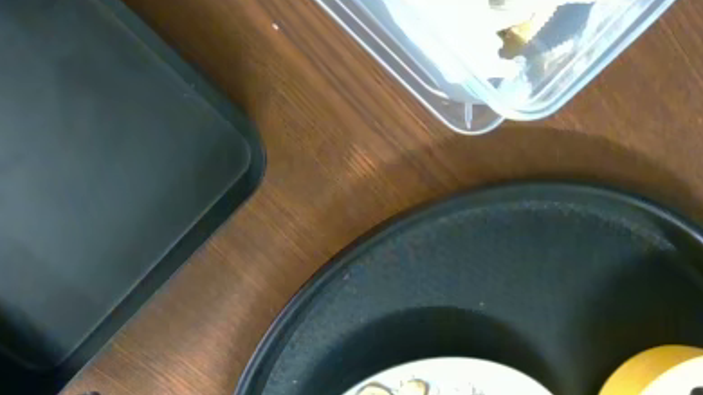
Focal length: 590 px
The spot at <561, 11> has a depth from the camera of 31.1 cm.
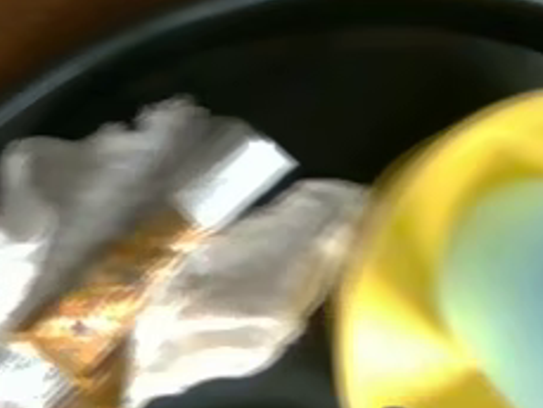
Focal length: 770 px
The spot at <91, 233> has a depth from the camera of 18.9 cm.
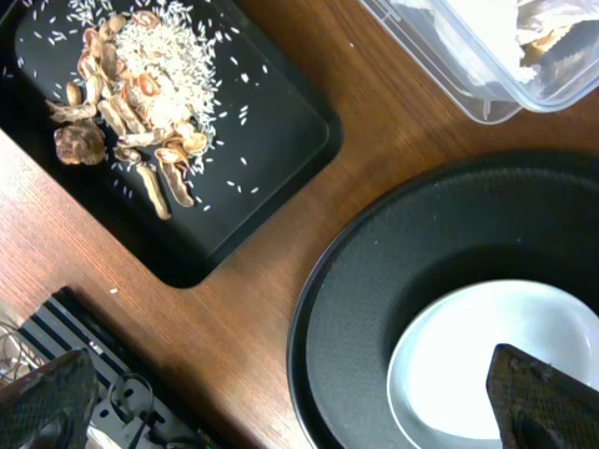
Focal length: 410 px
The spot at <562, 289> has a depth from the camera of 33.6 cm.
